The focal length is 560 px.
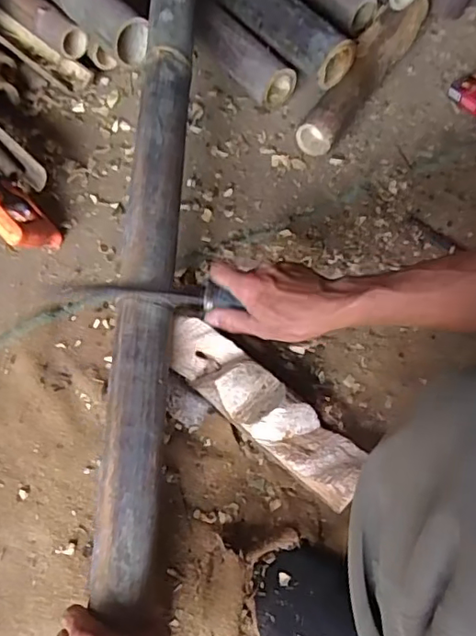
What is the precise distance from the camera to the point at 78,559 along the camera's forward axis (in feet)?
1.901

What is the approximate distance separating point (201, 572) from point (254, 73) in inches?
28.62

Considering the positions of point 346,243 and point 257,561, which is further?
point 346,243

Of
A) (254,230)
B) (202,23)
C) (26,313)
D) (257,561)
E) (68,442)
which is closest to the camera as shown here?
(257,561)

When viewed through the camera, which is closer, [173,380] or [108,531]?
[108,531]

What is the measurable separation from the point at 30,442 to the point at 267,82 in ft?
2.092

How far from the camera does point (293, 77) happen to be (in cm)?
90.9

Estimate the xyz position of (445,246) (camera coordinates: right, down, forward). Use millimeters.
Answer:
(285, -94, 811)

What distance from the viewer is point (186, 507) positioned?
61.3 cm

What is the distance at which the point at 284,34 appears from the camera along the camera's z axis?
2.922 ft

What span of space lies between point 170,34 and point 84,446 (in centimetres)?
55.5

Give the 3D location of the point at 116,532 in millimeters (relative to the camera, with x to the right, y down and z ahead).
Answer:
(-118, 209, 518)

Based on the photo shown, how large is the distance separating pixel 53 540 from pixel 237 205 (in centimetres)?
52.2

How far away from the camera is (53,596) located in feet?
1.828

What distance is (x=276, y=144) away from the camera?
90.4 cm

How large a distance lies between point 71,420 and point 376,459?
502mm

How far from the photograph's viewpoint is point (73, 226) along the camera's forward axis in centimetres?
81.7

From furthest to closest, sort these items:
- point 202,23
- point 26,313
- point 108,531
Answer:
point 202,23 → point 26,313 → point 108,531

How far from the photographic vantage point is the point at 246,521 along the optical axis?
0.605 m

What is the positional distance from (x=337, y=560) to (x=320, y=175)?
55.6 cm

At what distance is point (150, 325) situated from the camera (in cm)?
61.5

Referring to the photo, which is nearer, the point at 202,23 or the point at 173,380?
the point at 173,380

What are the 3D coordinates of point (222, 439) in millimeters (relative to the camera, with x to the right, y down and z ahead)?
(-18, 146, 654)
